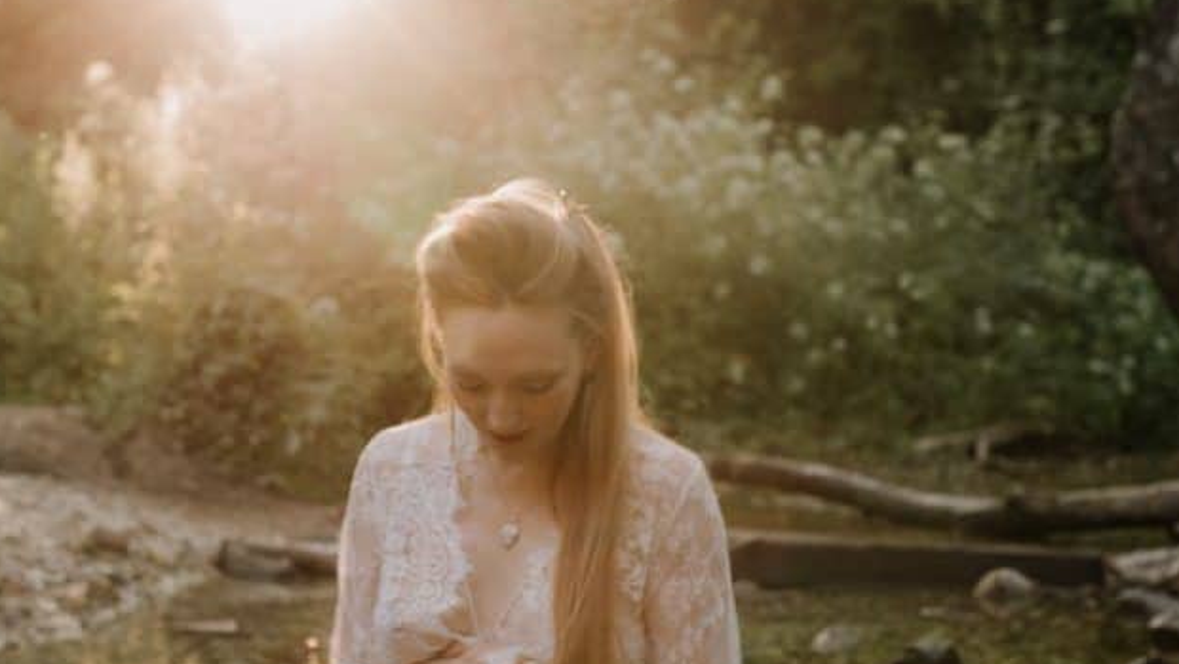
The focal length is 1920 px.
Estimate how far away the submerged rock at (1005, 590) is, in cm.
872.7
